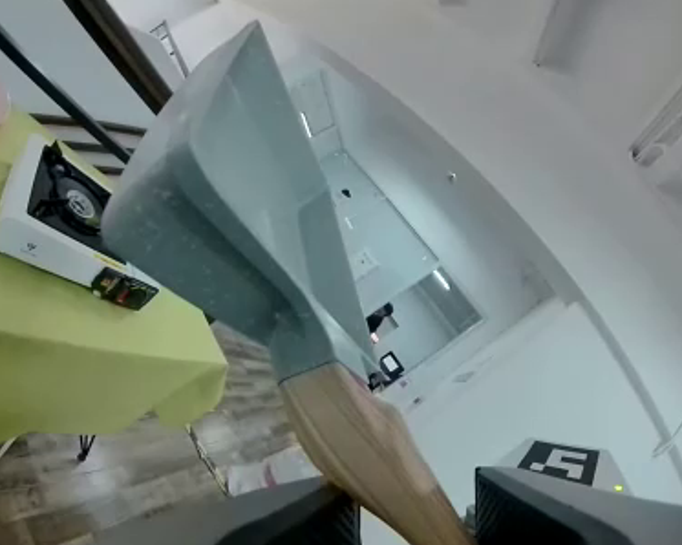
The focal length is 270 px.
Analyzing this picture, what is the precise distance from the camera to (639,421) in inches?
30.78

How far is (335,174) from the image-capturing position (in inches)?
177.96

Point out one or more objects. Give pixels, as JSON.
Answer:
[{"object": "handle", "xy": [390, 483]}, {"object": "pan", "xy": [236, 207]}]

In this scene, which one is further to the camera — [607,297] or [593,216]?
[593,216]

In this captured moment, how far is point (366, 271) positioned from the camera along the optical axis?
3770 mm

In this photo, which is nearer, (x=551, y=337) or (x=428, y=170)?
(x=551, y=337)

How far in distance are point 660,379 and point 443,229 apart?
3116 millimetres

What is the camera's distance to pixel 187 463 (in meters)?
1.202

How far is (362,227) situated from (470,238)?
152.8 cm

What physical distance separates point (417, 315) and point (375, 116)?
14.813ft

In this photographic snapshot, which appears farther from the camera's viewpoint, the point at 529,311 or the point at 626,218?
the point at 529,311

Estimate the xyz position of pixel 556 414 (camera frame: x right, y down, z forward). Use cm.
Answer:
(105.8, 68.1, 96.3)

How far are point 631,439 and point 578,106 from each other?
101.25 inches

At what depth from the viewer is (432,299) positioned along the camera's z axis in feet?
21.560

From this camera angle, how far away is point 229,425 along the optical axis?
175.7 centimetres

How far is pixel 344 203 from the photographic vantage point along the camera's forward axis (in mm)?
4257

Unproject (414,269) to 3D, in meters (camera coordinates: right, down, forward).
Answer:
(0.966, -0.057, 3.624)

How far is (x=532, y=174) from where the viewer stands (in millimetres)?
1492
